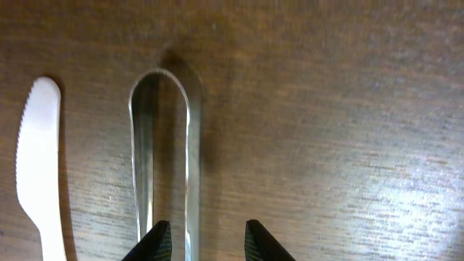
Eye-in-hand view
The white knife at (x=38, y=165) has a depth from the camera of 12 cm.
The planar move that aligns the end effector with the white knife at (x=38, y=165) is 8 cm left and 1 cm up.
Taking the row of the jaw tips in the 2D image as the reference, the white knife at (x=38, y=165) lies above it.
